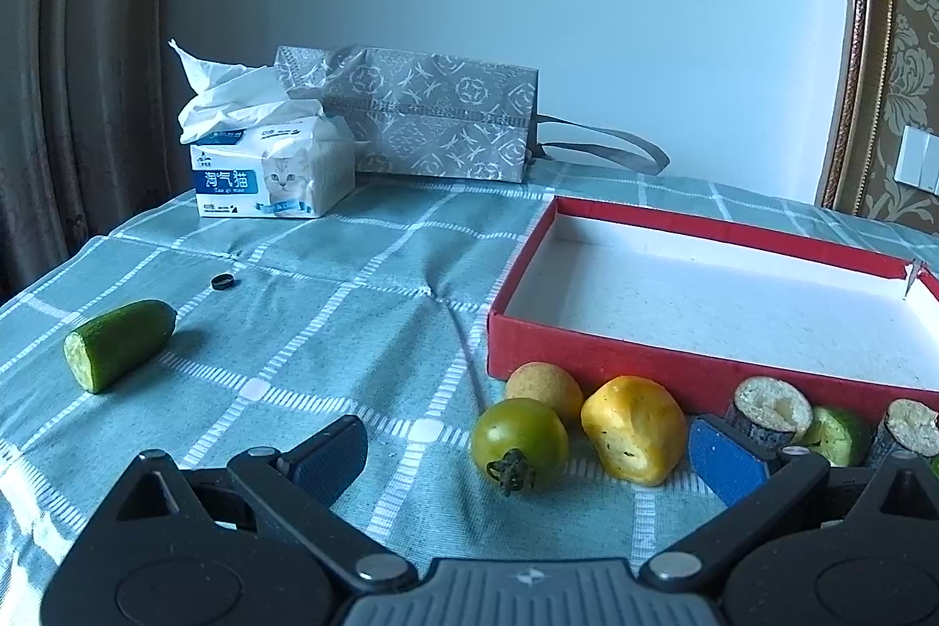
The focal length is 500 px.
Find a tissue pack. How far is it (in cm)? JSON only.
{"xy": [284, 169], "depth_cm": 35.8}
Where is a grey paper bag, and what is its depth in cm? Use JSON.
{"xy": [436, 115], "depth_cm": 47.1}
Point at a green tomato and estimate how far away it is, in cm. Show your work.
Location: (518, 441)
Endpoints: (486, 410), (555, 480)
Size in pixels = sqrt((555 - 486)^2 + (480 - 410)^2) = 98 px
Actual size: about 3.4 cm
Depth = focal length * actual size / size in pixels = 500 * 3.4 / 98 = 17.3 cm
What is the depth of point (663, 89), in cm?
68.3
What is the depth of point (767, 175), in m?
0.710
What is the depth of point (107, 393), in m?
0.180
